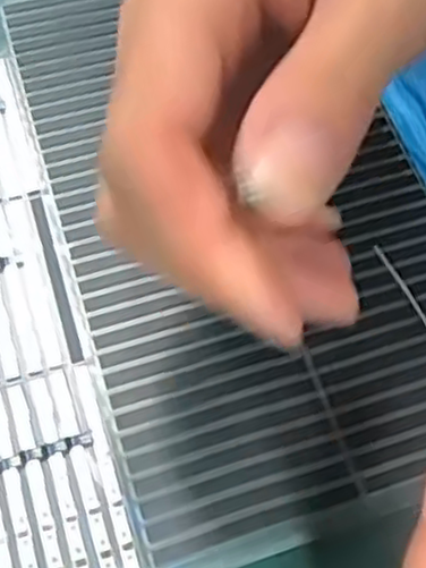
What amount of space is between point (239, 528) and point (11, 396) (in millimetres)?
76

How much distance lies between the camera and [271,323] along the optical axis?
0.494 feet

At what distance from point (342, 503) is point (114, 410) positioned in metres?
0.071

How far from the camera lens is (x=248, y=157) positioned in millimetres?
138

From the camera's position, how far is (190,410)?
239 mm

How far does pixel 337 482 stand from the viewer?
232mm

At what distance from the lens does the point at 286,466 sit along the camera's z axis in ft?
0.766

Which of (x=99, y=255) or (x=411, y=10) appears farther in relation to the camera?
(x=99, y=255)

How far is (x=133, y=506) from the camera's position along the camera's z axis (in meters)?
0.227

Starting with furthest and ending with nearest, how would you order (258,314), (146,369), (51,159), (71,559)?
(51,159)
(146,369)
(71,559)
(258,314)

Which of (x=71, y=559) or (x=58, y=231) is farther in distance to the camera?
(x=58, y=231)

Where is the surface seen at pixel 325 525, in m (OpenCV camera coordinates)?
(0.032, 0.068, 0.226)

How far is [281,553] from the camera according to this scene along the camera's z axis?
0.222m

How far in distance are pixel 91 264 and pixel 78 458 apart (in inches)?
2.49

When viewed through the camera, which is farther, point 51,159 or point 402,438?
point 51,159

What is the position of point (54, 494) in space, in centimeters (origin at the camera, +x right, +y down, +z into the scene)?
(-4.4, 5.9, 22.5)

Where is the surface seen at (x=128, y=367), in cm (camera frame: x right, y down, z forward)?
(-2.6, 2.5, 24.3)

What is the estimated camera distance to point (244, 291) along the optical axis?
0.149m

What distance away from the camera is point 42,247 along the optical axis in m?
0.260

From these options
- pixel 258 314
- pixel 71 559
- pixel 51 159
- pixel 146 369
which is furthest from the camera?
pixel 51 159

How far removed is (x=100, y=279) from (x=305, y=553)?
0.340 ft

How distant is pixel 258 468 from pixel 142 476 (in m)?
0.034
